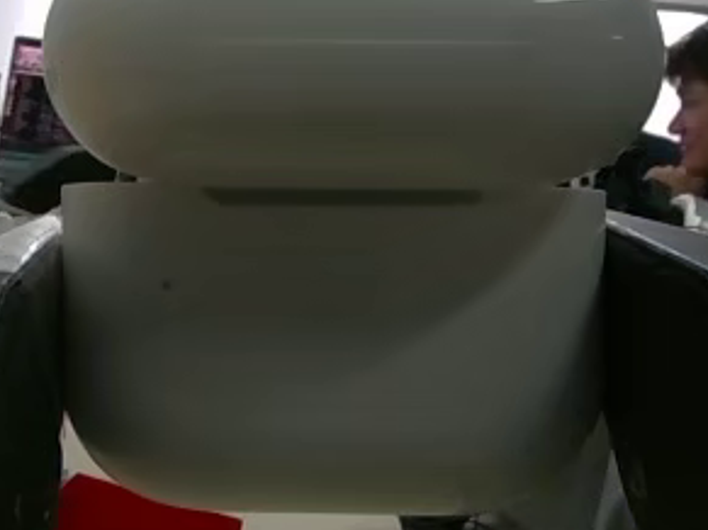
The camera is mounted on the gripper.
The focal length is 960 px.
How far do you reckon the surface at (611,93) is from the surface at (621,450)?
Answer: approx. 3.3 cm
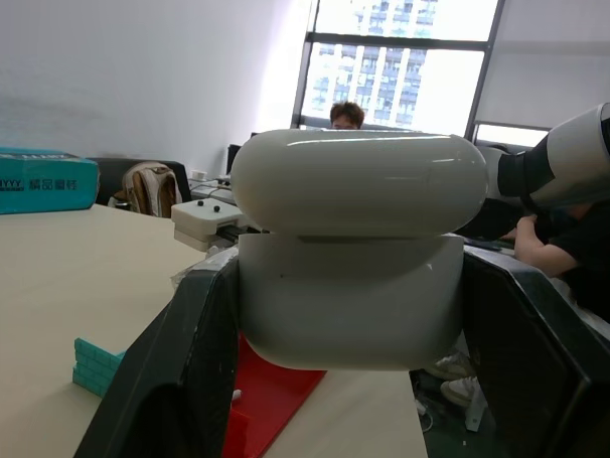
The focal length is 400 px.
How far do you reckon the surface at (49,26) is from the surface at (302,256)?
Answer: approx. 103.5 cm
